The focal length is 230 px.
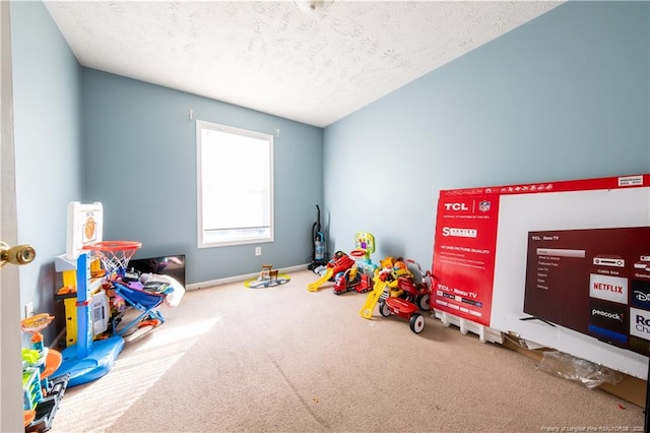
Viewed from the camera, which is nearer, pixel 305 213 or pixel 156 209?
pixel 156 209

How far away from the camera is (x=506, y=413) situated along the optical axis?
4.17 ft

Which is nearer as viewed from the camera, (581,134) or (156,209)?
(581,134)

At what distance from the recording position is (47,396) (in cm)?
130

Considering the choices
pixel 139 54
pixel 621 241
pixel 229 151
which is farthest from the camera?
pixel 229 151

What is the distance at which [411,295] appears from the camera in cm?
253

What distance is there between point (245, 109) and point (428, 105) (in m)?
2.62

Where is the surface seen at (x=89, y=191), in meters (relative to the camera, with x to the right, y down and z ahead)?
(-2.68, -0.28, 2.62)

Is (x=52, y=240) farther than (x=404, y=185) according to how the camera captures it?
No

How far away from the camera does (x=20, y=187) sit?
4.85 feet

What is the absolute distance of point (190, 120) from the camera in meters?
3.15

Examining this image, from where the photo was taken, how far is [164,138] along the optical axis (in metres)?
2.99

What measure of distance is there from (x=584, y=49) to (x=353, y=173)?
260cm

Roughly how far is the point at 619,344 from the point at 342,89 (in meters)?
3.32

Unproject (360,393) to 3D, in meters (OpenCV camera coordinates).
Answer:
(0.21, 1.08, 1.40)

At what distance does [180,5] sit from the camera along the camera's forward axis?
1.76m

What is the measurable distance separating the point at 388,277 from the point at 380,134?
2030mm

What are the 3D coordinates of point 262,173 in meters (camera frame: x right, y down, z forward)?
(-1.05, -0.73, 3.86)

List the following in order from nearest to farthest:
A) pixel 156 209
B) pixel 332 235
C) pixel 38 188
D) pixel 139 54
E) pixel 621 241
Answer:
pixel 621 241, pixel 38 188, pixel 139 54, pixel 156 209, pixel 332 235

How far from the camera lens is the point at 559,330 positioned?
1.59 metres

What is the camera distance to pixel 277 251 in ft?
13.1

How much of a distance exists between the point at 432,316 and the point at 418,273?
0.53 meters

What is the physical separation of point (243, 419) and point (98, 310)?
1.65 m
